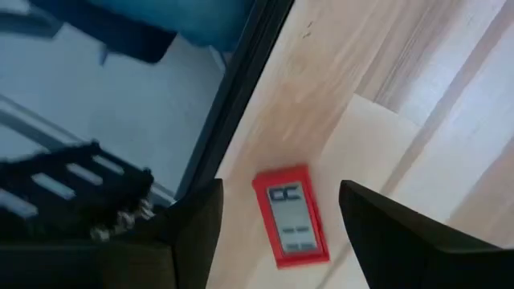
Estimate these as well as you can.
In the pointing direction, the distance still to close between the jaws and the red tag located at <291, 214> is 0.044 metres.
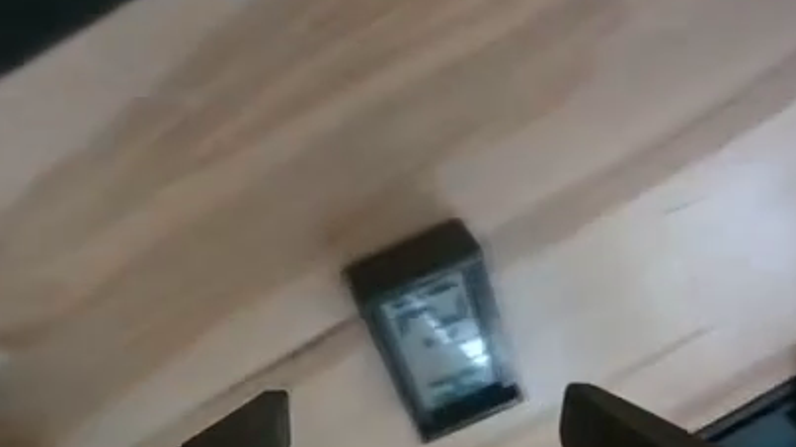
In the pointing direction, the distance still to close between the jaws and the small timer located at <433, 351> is 0.076 metres.
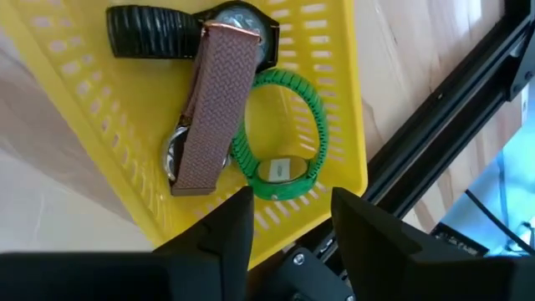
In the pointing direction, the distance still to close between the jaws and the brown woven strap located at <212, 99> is 0.024 metres.
